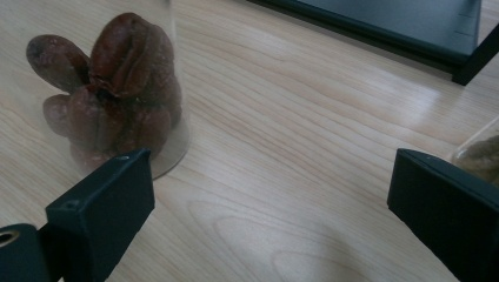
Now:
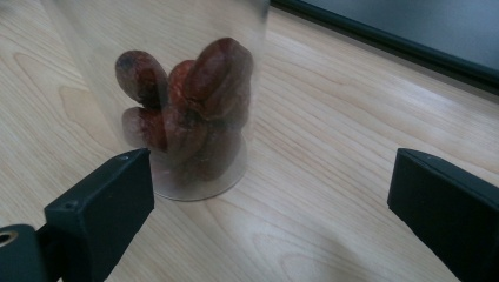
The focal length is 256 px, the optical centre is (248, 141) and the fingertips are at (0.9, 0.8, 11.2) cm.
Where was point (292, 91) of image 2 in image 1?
[234, 69]
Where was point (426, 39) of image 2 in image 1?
[368, 17]
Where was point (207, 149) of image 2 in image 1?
[133, 128]
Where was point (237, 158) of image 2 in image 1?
[171, 131]
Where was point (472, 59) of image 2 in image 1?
[414, 35]
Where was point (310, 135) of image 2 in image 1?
[249, 109]
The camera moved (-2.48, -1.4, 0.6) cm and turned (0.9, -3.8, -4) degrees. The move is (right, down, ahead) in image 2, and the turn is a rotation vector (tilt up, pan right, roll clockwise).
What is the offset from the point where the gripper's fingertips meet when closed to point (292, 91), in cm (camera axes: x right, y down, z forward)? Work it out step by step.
Same point in image 1: (234, 69)
Lens distortion: small
Without the rotation = (234, 69) rotated by (-0.9, 3.8, 4) degrees = (256, 73)
Disparity in x = 256 - 292 = -36 px
Pixels from centre = 256 - 248 = 8 px
Depth = (focal length * move right - pixels from centre * move ahead) / disparity = (256 * (-2.48) - 8 * 0.6) / (-36) = (-634.88 - 4.8) / (-36) = -639.68 / (-36) = 17.8 cm
Right of the camera = (x - centre x) * depth / focal length = (292 - 248) * 17.8 / 256 = 3.1 cm
Down from the camera = (y - centre y) * depth / focal length = (91 - 141) * 17.8 / 256 = -3.5 cm
From the fingertips = (right, down, depth) - fingertips = (3.1, -3.5, 17.8) - (0.9, 0.8, 11.2) = (2.2, -4.3, 6.6) cm
Between the fingers? no
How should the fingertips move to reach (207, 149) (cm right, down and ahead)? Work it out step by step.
Same point in image 1: (133, 128)
Lens distortion: small
Without the rotation = (133, 128) rotated by (-0.9, 3.8, 4) degrees = (154, 125)
Disparity in x = 154 - 207 = -53 px
Pixels from centre = 154 - 248 = -94 px
Depth = (focal length * move right - pixels from centre * move ahead) / disparity = (256 * (-2.48) - (-94) * 0.6) / (-53) = (-634.88 - (-56.4)) / (-53) = -578.48 / (-53) = 10.9 cm
Right of the camera = (x - centre x) * depth / focal length = (207 - 248) * 10.9 / 256 = -1.7 cm
Down from the camera = (y - centre y) * depth / focal length = (149 - 141) * 10.9 / 256 = 0.3 cm
From the fingertips = (right, down, depth) - fingertips = (-1.7, 0.3, 10.9) - (0.9, 0.8, 11.2) = (-2.6, -0.5, -0.3) cm
Between the fingers? maybe
